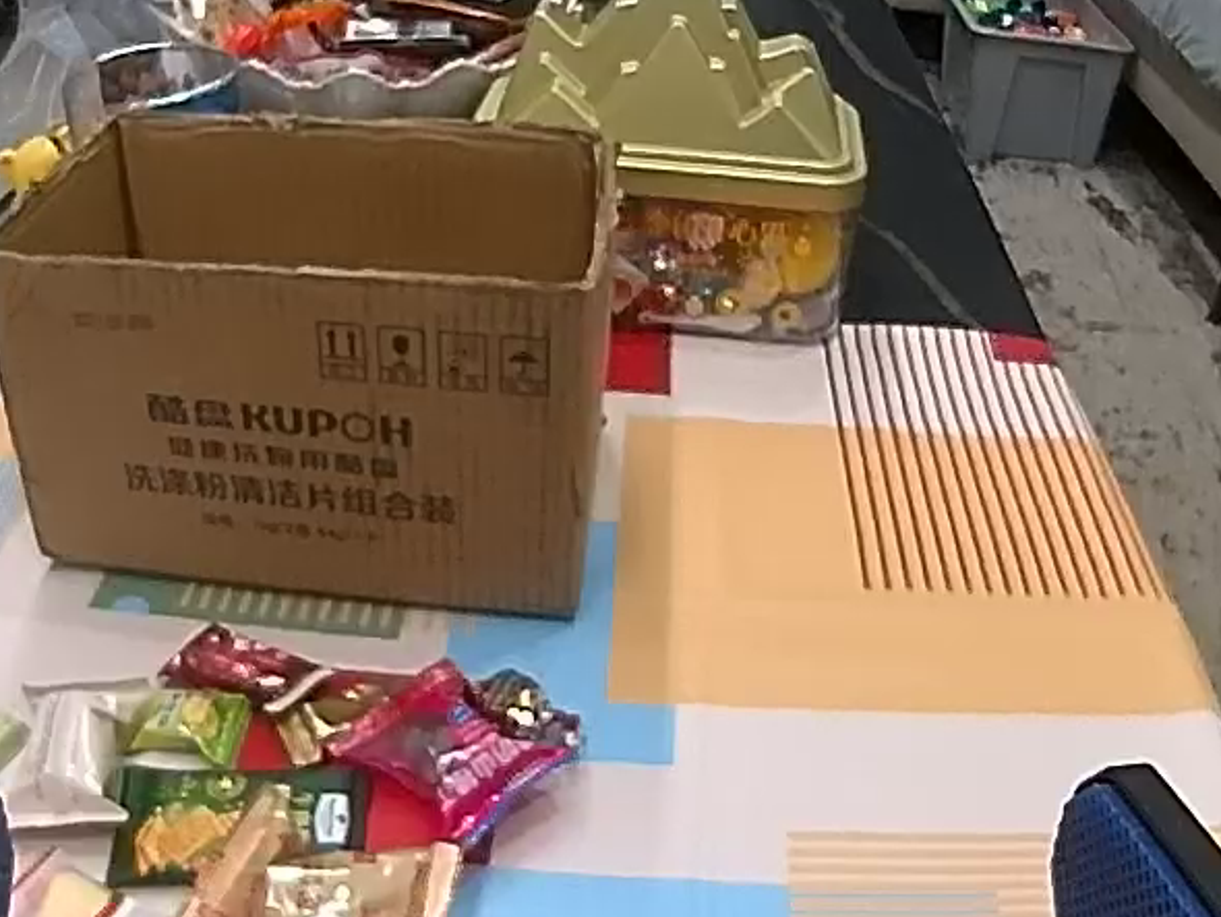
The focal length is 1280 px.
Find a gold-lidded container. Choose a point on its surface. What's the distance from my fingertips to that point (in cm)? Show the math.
Where the fingertips would meet: at (542, 741), depth ≈ 12.9 cm
Gold-lidded container: at (737, 148), depth ≈ 63.6 cm
Forward = object depth - fingertip depth = 63.6 - 12.9 = 50.7 cm
Right of the fingertips ≈ 10.3 cm
Down from the fingertips ≈ -16.0 cm
Straight-line distance = sqrt(forward^2 + right^2 + down^2) = sqrt(50.7^2 + 10.3^2 + (-16.0)^2) = 54.2 cm
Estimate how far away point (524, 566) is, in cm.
48.9
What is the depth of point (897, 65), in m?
1.073
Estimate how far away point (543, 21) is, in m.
0.653
